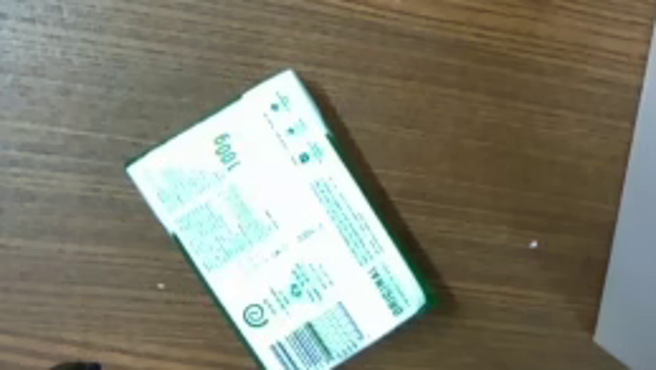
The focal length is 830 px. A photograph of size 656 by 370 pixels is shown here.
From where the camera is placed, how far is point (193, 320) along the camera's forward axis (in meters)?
0.287

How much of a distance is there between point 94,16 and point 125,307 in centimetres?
9.3

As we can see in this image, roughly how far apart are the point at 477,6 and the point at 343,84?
0.054 meters

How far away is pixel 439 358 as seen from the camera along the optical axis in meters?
0.291

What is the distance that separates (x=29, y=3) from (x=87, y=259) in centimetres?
8.2

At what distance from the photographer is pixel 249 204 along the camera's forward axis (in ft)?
0.842

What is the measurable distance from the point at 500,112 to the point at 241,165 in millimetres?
92

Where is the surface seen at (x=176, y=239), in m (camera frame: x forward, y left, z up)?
(0.259, 0.043, -0.015)

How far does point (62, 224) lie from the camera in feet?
0.931

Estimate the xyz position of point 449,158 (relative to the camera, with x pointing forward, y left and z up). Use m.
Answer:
(0.285, -0.043, 0.009)

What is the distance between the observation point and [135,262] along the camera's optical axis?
28.5 cm

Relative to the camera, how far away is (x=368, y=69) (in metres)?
0.282

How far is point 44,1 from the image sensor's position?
0.913 feet

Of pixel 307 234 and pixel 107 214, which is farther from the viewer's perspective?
pixel 107 214

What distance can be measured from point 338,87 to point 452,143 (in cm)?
4.3

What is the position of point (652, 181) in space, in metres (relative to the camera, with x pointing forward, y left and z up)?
(0.262, -0.108, 0.001)

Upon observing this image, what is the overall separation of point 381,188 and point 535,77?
0.067m

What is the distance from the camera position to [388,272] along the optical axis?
0.259m

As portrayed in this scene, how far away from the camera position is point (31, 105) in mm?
281

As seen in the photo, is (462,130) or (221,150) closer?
(221,150)
